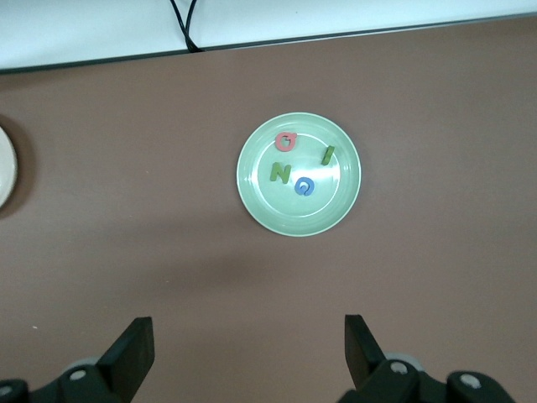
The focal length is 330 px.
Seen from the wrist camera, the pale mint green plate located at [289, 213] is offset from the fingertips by 4.6 cm right.
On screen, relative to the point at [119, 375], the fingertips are higher.
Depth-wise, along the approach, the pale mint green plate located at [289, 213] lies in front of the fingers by 37.4 cm.
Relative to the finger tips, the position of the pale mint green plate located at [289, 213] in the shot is higher.
